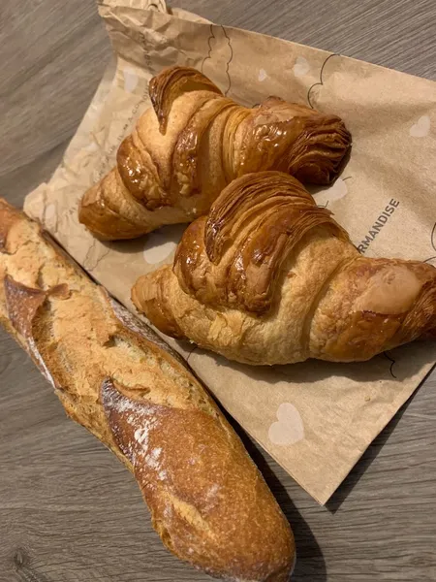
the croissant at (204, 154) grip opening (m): 0.07
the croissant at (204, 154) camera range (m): 0.42
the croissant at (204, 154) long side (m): 0.14
